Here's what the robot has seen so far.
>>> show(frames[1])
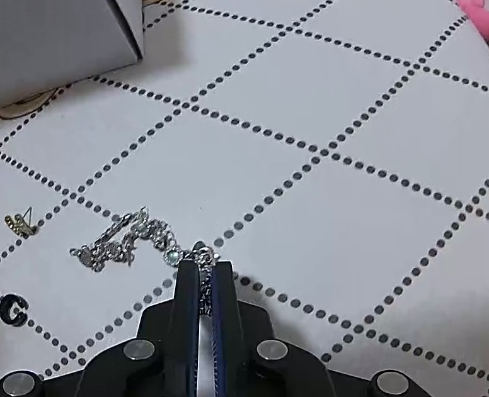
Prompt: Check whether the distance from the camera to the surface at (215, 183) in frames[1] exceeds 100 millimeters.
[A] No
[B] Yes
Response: B

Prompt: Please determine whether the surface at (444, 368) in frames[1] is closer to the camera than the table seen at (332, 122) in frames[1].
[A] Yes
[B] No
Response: A

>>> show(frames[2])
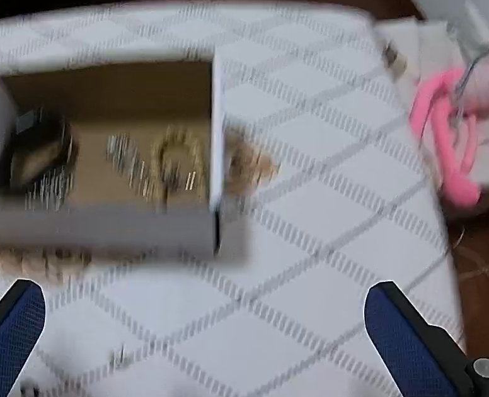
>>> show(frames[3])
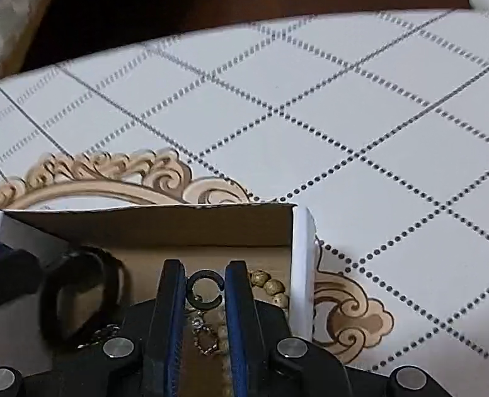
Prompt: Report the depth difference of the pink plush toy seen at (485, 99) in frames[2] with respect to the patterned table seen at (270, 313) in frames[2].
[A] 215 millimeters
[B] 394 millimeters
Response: B

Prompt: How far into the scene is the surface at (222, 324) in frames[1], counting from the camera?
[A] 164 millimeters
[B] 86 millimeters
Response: B

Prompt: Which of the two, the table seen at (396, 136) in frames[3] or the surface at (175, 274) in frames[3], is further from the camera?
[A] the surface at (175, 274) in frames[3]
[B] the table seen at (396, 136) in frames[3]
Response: B

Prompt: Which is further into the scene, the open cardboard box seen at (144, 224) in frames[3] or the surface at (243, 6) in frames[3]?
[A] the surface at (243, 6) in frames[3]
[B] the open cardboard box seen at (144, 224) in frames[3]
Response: A

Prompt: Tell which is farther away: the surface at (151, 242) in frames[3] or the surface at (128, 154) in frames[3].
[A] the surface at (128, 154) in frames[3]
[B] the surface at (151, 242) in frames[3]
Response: A

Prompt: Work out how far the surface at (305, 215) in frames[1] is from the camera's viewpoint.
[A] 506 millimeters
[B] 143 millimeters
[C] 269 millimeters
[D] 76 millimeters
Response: B

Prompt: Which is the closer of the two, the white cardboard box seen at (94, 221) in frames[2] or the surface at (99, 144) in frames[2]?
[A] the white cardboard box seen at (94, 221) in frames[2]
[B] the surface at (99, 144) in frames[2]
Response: A

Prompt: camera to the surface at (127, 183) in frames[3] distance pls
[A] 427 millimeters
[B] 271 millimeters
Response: B

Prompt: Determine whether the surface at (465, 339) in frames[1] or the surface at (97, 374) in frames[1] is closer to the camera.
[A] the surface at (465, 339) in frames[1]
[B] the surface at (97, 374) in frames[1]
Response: B

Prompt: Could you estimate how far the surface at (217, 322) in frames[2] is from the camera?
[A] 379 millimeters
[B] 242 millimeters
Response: B

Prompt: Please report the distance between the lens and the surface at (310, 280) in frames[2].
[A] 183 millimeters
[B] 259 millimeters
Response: B

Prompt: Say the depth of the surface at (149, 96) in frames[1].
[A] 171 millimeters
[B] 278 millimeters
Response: A

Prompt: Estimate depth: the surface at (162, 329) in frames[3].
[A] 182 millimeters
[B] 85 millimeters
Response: B

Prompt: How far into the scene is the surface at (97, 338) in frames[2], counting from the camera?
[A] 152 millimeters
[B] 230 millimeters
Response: B

